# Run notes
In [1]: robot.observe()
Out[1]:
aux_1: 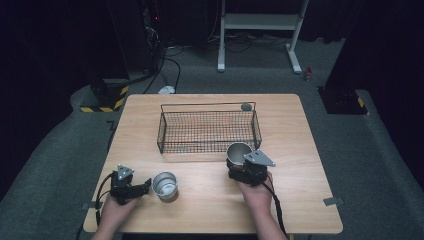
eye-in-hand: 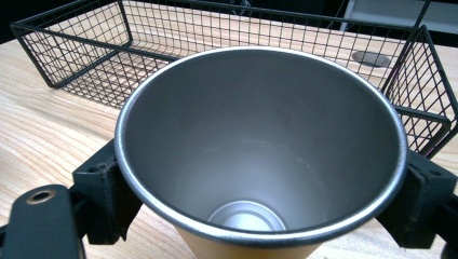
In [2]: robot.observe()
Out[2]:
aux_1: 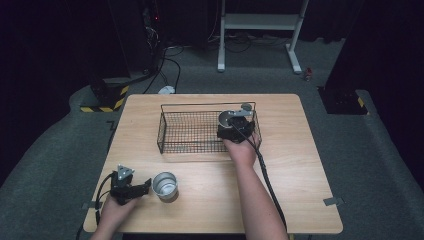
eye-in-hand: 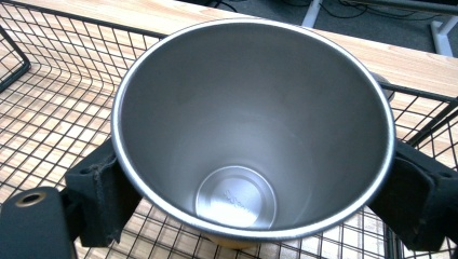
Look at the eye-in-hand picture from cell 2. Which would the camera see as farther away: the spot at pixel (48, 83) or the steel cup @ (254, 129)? The spot at pixel (48, 83)
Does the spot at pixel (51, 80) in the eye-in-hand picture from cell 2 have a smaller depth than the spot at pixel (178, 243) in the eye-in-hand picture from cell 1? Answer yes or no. No
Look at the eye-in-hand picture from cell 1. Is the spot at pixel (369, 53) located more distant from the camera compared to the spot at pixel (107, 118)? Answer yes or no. Yes
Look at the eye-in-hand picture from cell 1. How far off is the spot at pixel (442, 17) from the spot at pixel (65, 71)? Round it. 179 centimetres
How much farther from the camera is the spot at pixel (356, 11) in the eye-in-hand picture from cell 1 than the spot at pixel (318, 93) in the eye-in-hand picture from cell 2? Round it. 134 centimetres
